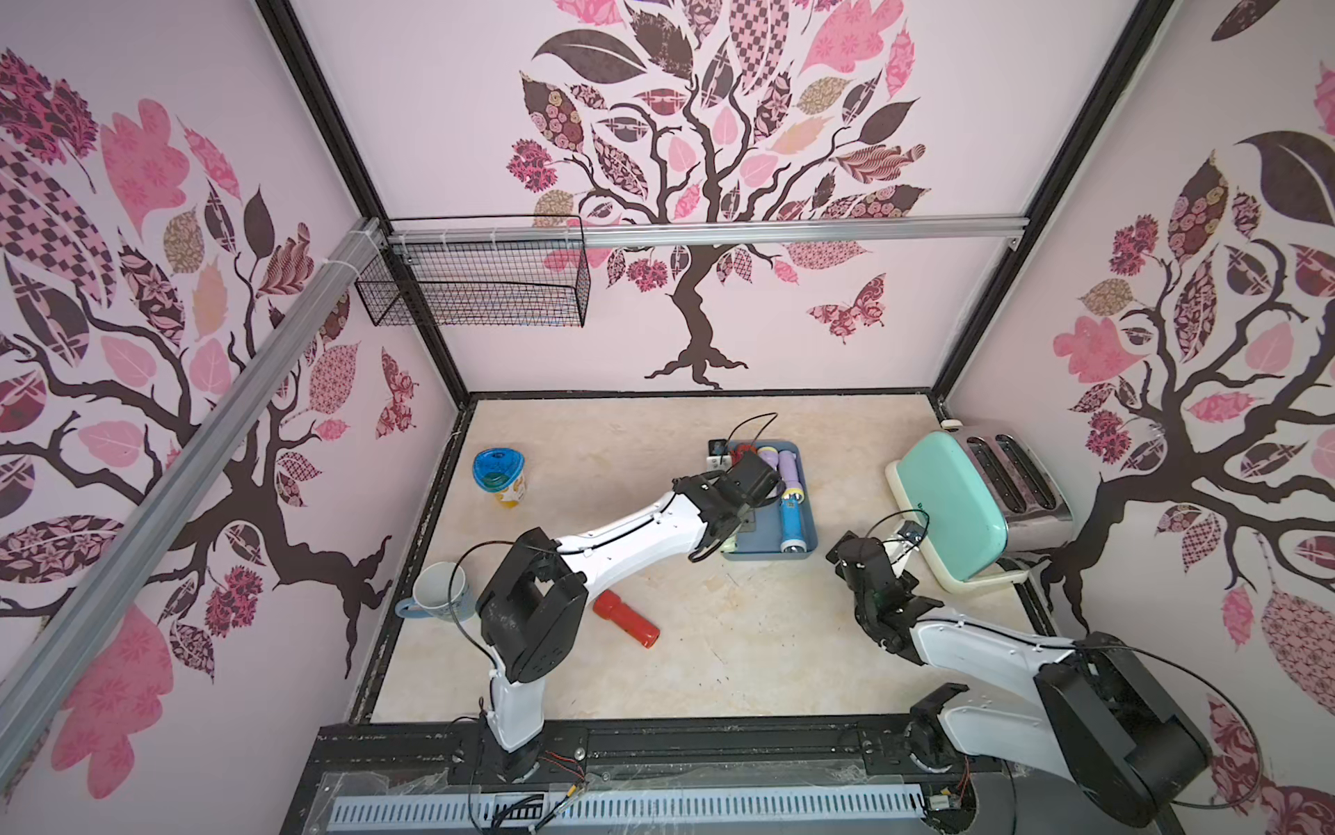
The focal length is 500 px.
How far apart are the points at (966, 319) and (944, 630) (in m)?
0.804
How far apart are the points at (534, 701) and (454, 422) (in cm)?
83.5
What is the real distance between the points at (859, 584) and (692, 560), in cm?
23.8
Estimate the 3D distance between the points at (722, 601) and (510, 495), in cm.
45.2
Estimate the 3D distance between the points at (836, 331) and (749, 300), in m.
0.229
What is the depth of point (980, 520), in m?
0.807
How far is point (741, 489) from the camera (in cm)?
67.0
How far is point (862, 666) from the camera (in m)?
0.838
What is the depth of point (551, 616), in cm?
45.9
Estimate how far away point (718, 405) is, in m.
1.231
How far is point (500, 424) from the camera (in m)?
1.190
